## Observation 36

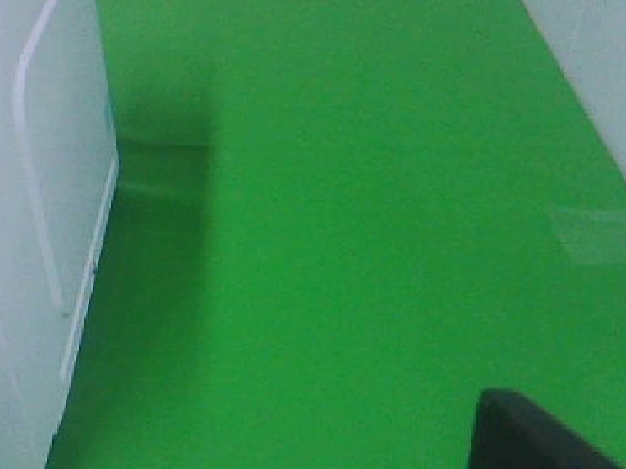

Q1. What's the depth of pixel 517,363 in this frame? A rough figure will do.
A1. 0.52 m.

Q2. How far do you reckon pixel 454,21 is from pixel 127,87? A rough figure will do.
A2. 0.33 m.

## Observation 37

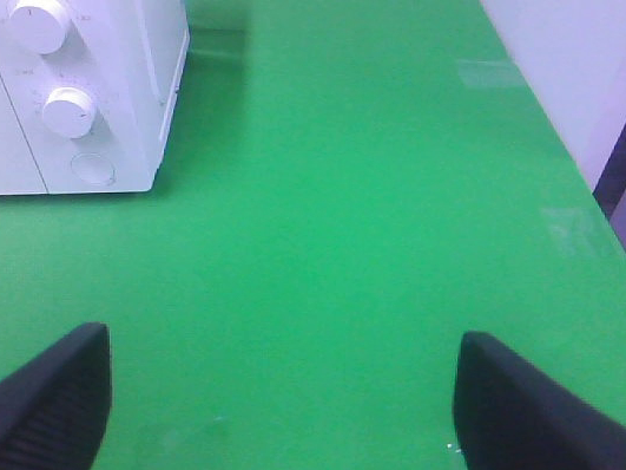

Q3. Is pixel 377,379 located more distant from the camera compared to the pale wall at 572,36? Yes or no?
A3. No.

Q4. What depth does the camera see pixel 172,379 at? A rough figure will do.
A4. 0.42 m.

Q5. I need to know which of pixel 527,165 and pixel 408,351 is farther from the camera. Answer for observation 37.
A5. Pixel 527,165.

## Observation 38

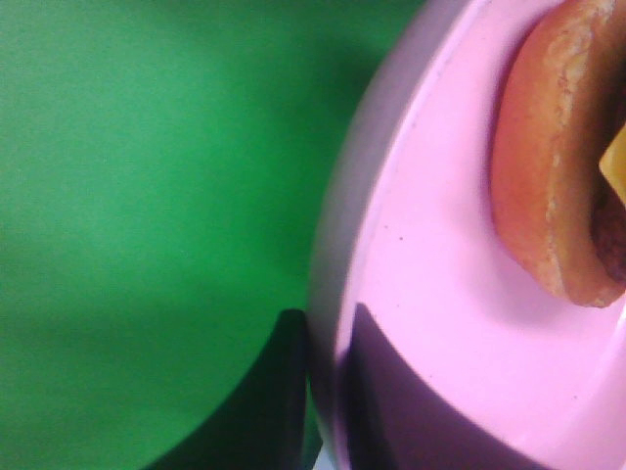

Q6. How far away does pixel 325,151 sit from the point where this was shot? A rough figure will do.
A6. 0.24 m.

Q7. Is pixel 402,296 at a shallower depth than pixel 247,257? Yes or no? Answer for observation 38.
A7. Yes.

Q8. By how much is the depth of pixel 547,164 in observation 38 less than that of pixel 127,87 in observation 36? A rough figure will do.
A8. 0.59 m.

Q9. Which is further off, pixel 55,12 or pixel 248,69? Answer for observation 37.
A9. Pixel 248,69.

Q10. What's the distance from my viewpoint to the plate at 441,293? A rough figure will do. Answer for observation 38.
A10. 0.15 m.

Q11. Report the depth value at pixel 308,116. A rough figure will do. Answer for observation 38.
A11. 0.23 m.

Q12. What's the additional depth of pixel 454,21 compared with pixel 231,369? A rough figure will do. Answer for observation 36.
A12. 0.34 m.

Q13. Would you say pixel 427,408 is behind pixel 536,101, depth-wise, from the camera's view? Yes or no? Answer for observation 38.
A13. No.

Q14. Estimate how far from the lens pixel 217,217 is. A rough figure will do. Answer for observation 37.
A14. 0.52 m.

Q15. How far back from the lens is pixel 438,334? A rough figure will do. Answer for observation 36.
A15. 0.53 m.

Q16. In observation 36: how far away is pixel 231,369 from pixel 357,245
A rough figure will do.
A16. 0.14 m.

